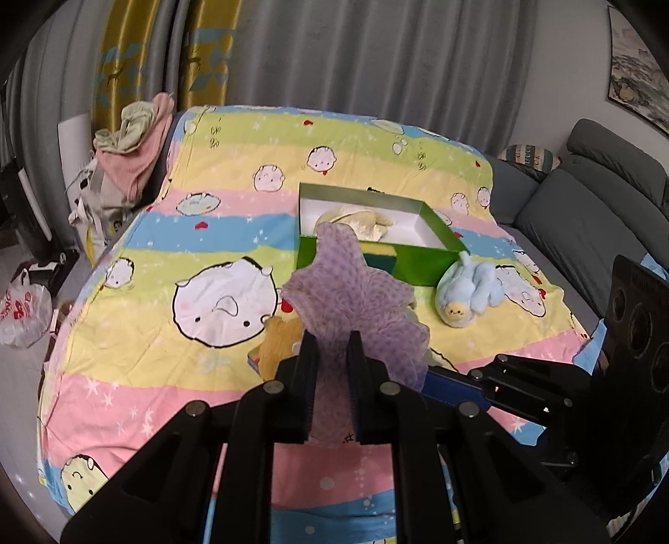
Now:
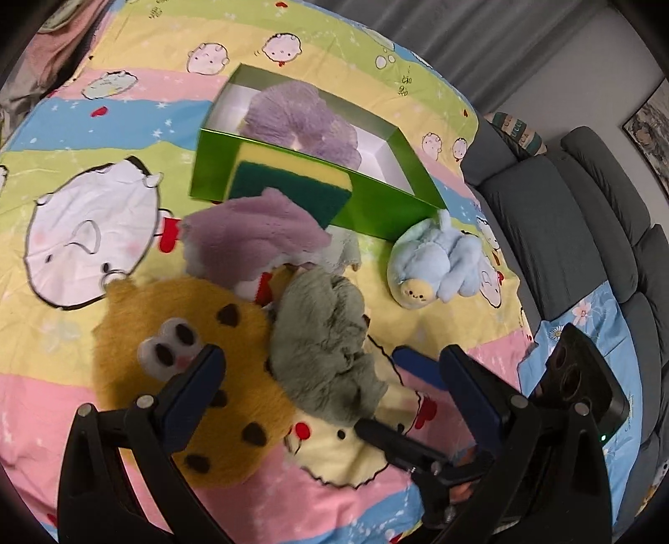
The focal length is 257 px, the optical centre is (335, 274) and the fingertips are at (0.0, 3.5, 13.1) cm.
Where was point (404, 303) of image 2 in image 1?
[451, 322]
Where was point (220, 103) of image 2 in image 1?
[300, 215]
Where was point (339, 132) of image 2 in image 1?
[382, 220]
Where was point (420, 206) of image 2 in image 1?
[450, 255]
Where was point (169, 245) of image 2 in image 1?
[289, 308]
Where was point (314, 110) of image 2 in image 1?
[361, 207]
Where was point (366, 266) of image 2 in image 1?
[421, 305]
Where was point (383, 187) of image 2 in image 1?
[424, 250]
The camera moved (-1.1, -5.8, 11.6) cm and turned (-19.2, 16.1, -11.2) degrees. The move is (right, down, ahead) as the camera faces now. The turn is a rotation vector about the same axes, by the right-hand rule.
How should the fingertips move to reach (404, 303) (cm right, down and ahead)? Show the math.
Match in image 1: (451, 322)
Lens distortion: too large to triangulate
Estimated depth ≈ 25.4 cm
Right of the camera ≈ 7.0 cm
Down from the camera ≈ 3.0 cm
From the fingertips = (right, down, depth) − fingertips = (7.0, 3.0, 25.4) − (0.0, 3.5, 13.1) = (7.0, -0.5, 12.3) cm
Is that point where the fingertips would close? no
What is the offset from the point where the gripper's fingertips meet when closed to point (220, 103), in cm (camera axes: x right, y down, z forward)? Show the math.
Match in image 1: (300, 215)
Lens distortion: too large to triangulate
Estimated depth ≈ 20.2 cm
Right of the camera ≈ -11.8 cm
Down from the camera ≈ -17.6 cm
From the fingertips = (right, down, depth) − fingertips = (-11.8, -17.6, 20.2) − (0.0, 3.5, 13.1) = (-11.8, -21.1, 7.1) cm
Is that point where the fingertips would close? no
